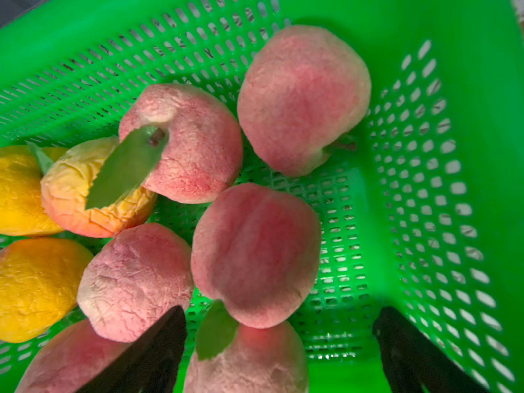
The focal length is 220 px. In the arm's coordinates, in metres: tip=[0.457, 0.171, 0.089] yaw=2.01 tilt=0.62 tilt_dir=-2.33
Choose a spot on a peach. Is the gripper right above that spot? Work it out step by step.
Peach: at (260, 273)
Spot straight below the gripper: (288, 315)
Offset right in the picture ~ -0.012 m
Offset up in the picture ~ 0.018 m
Picture right, in the arm's axes = (cos(yaw), sin(yaw)) = (cos(2.01), sin(2.01)) = (-0.425, 0.905)
Picture up, in the arm's axes = (-sin(yaw), cos(yaw)) = (-0.905, -0.425)
Move = offset right * picture right + offset up * picture up = -0.012 * (-0.425, 0.905) + 0.018 * (-0.905, -0.425) = (-0.011, -0.019) m
New position = tip + move = (0.457, 0.171) + (-0.011, -0.019) = (0.446, 0.152) m
Length of the move = sqrt((-0.011)**2 + (-0.019)**2) = 0.022 m
Lined up (within 0.02 m)? 0.022 >= 0.02, so no
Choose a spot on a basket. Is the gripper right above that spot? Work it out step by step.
Basket: at (452, 238)
Spot straight below the gripper: (288, 315)
Offset right in the picture ~ 0.072 m
Offset up in the picture ~ 0.033 m
Picture right, in the arm's axes = (cos(yaw), sin(yaw)) = (cos(2.01), sin(2.01)) = (-0.425, 0.905)
Picture up, in the arm's axes = (-sin(yaw), cos(yaw)) = (-0.905, -0.425)
Move = offset right * picture right + offset up * picture up = 0.072 * (-0.425, 0.905) + 0.033 * (-0.905, -0.425) = (-0.060, 0.051) m
New position = tip + move = (0.457, 0.171) + (-0.060, 0.051) = (0.397, 0.222) m
Length of the move = sqrt((-0.060)**2 + 0.051**2) = 0.079 m
Lined up (within 0.02 m)? 0.079 >= 0.02, so no
